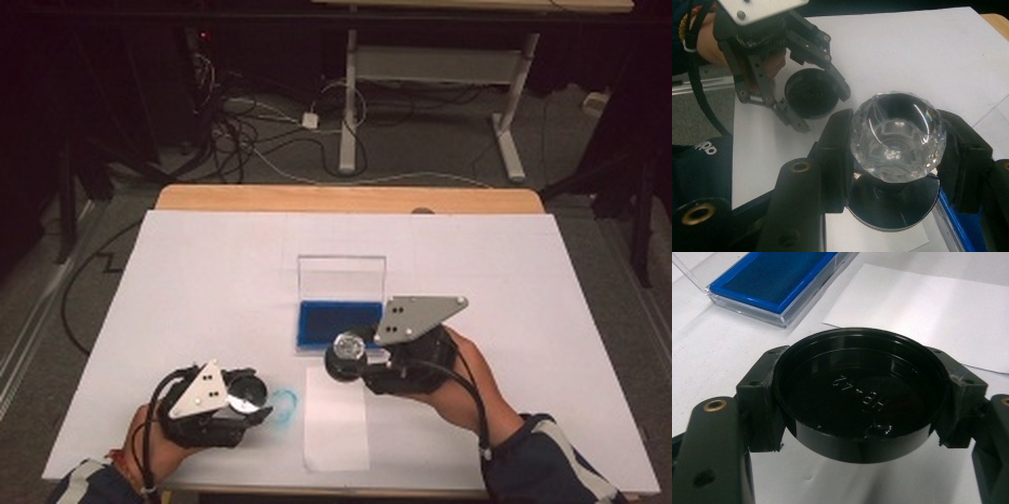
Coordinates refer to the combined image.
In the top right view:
The physical width of the cap at (x=812, y=93) comes out to 2.1in.
Measured from the camera, the closer of the stamp at (x=899, y=134) and the cap at (x=812, y=93) is the stamp.
Measured in 3D, the distance from the cap at (x=812, y=93) to the stamp at (x=899, y=134) is 6.8in.
